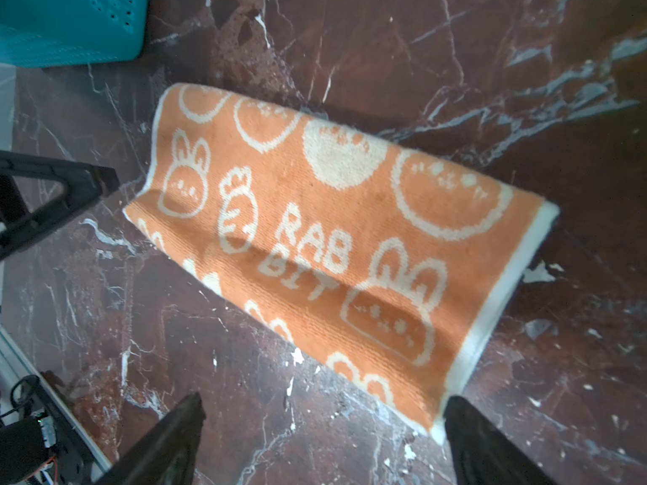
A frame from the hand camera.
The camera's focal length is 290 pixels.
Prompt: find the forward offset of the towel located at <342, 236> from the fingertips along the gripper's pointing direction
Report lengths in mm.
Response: 80 millimeters

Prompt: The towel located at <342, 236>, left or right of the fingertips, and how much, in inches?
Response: 0.6 inches to the right

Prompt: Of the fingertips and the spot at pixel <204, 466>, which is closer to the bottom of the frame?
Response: the spot at pixel <204, 466>

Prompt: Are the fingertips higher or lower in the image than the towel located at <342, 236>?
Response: lower

